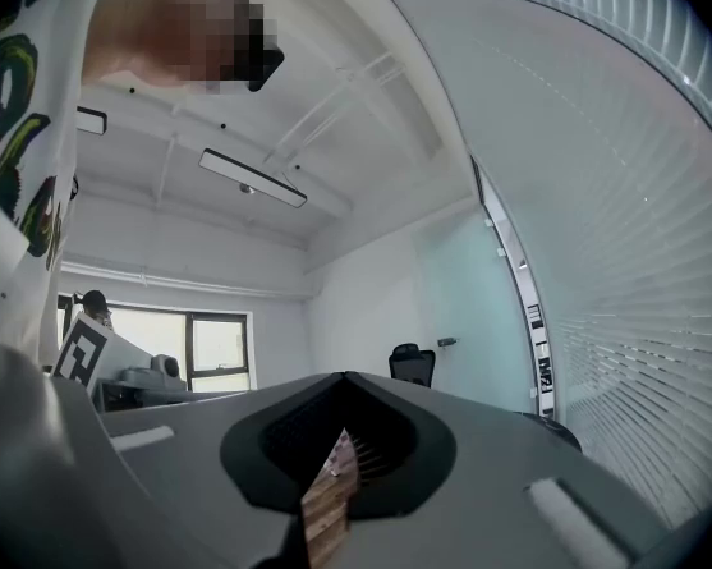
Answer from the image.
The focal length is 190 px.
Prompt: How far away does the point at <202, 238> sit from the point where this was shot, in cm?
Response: 230.3

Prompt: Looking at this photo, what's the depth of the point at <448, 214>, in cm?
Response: 221.0

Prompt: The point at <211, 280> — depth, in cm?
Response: 201.3

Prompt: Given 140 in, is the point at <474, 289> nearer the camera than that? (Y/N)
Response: Y

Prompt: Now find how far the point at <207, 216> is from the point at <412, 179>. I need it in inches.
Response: 127.5

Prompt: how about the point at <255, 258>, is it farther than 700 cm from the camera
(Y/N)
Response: N

